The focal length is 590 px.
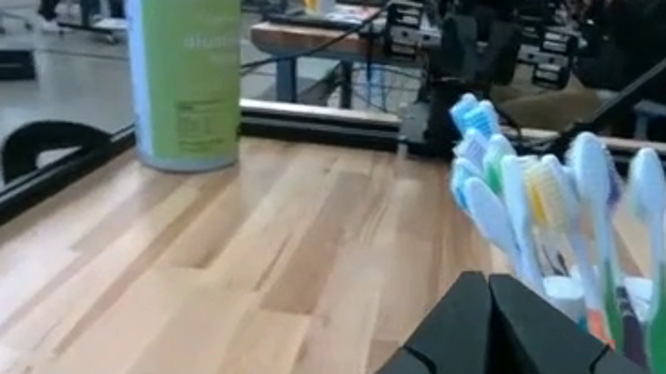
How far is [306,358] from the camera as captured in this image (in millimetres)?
321

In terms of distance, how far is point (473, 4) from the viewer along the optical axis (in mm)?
506

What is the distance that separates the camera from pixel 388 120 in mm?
655

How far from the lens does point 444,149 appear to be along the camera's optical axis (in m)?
0.601

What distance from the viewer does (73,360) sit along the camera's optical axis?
0.321m

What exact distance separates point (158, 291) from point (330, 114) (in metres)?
0.344

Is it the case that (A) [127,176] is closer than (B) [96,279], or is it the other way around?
(B) [96,279]

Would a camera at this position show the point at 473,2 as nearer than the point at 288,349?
No

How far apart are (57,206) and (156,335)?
18.5 cm

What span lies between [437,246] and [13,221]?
302 millimetres

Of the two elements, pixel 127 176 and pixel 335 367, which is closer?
pixel 335 367

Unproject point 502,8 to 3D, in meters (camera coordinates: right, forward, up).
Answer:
(0.150, 0.505, 0.159)

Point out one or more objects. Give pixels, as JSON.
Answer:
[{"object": "person", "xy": [665, 2]}]

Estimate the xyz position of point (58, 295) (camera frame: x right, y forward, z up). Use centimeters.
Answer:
(-15.9, 37.2, -6.4)

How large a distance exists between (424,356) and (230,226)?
1.280 ft

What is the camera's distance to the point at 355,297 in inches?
14.72

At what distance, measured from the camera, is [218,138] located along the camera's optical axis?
1.793ft

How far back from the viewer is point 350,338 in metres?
0.336
